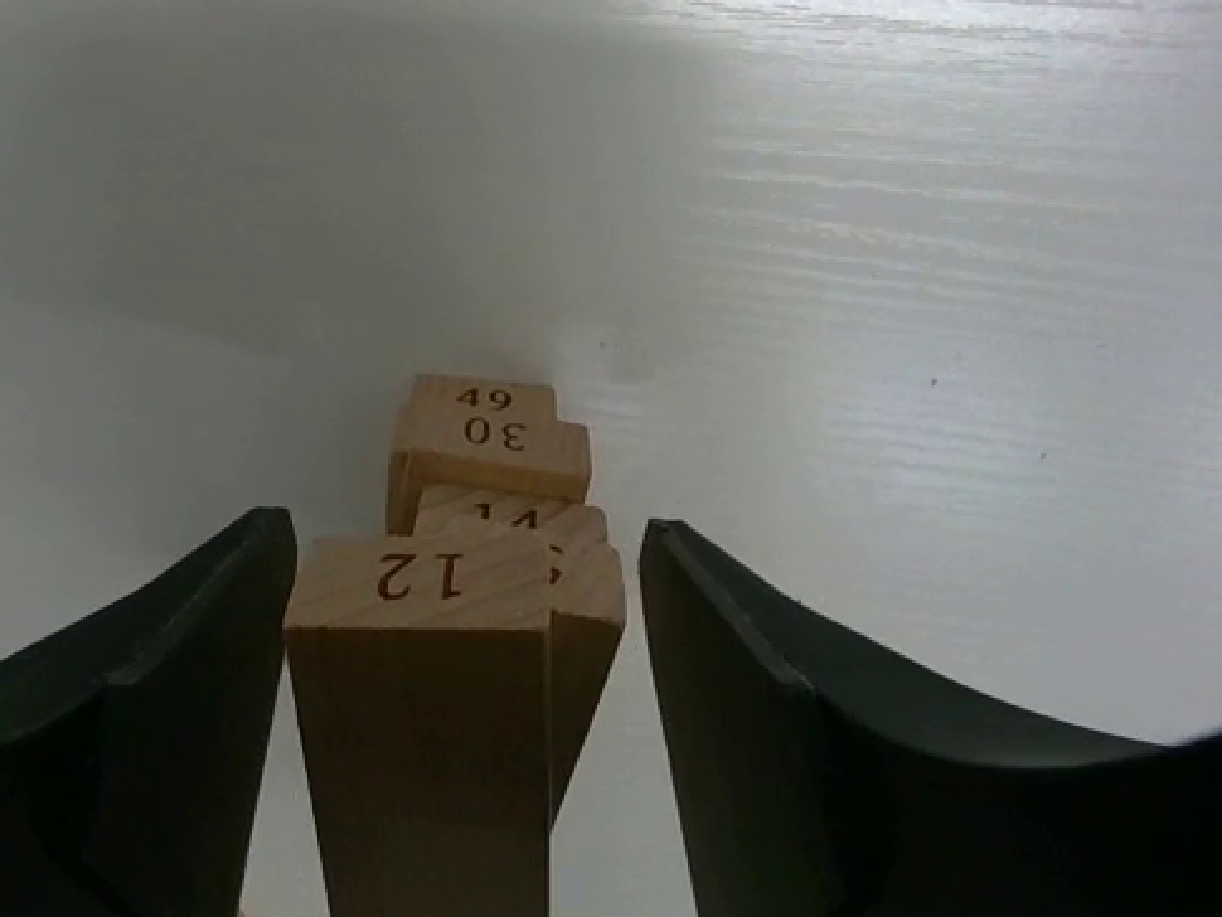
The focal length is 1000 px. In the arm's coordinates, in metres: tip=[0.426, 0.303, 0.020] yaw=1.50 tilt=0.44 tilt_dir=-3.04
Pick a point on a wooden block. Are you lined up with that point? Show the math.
Wooden block: at (416, 636)
Spot straight below the gripper: (458, 539)
Offset right in the picture: about 0.000 m
Offset up in the picture: about 0.022 m (as if seen from straight overhead; perspective puts the point's pixel below the landing spot)
Picture right, in the arm's axes = (cos(yaw), sin(yaw)) = (cos(1.50), sin(1.50)) = (0.071, 0.997)
Picture up, in the arm's axes = (-sin(yaw), cos(yaw)) = (-0.997, 0.071)
Move = offset right * picture right + offset up * picture up = 0.000 * (0.071, 0.997) + 0.022 * (-0.997, 0.071) = (-0.022, 0.002) m
Target = tip + move = (0.426, 0.303) + (-0.022, 0.002) = (0.404, 0.305) m
Length of the move = sqrt((-0.022)^2 + 0.002^2) = 0.022 m
Lined up (within 0.02 m)? 0.022 >= 0.02, so no
